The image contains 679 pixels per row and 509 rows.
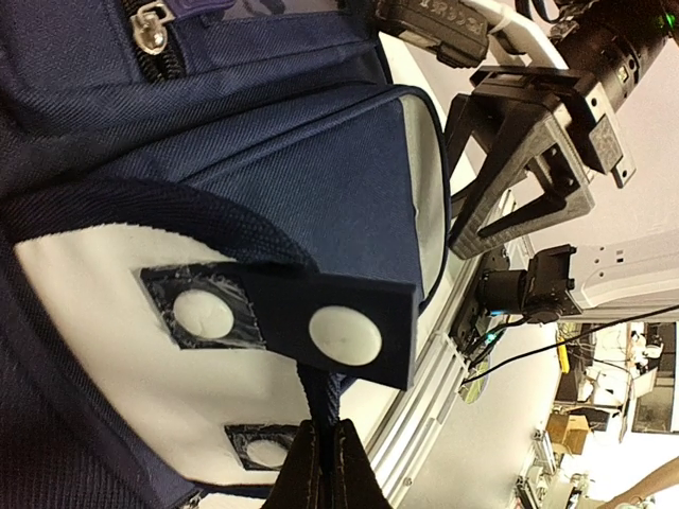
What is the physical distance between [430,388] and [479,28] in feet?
1.255

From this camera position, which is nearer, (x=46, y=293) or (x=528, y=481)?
(x=46, y=293)

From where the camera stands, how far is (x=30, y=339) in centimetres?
7.1

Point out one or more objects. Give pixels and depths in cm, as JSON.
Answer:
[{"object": "narrow navy strap", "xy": [318, 398], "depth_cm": 8.4}]

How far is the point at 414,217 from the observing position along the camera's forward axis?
17.6 centimetres

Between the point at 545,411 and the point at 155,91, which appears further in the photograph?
the point at 545,411

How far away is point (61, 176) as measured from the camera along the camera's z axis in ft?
0.237

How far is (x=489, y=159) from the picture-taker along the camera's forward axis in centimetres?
15.5

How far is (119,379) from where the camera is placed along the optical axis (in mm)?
90

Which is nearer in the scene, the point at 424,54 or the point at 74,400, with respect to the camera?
the point at 74,400

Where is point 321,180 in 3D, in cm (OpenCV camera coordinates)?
(-0.3, -2.3, 12.4)

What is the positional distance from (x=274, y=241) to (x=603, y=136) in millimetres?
154

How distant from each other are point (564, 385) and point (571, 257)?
8.907 feet

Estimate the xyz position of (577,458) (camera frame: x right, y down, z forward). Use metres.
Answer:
(2.372, 2.023, 2.493)

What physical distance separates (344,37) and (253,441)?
15.8 centimetres

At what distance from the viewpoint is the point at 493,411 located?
51.4 centimetres

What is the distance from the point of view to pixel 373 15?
13.6cm

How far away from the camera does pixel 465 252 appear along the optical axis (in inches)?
6.84
